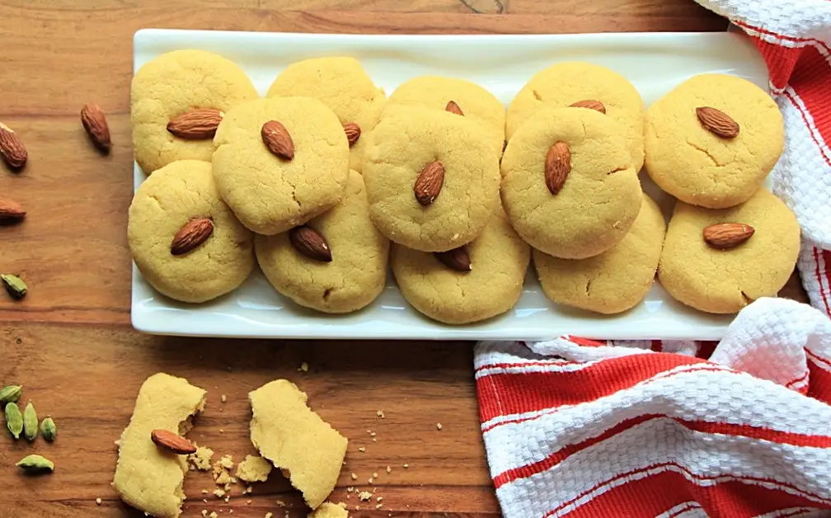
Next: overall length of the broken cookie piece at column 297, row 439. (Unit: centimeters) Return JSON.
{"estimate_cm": 5.6}
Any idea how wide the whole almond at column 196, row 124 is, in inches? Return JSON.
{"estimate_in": 0.5}
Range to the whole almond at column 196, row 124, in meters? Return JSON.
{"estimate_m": 0.497}
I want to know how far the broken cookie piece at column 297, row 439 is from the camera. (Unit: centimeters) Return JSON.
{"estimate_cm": 50.9}
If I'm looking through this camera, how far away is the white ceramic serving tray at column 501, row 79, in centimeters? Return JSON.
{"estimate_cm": 52.7}
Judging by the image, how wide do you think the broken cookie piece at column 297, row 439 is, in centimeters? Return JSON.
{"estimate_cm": 3.1}
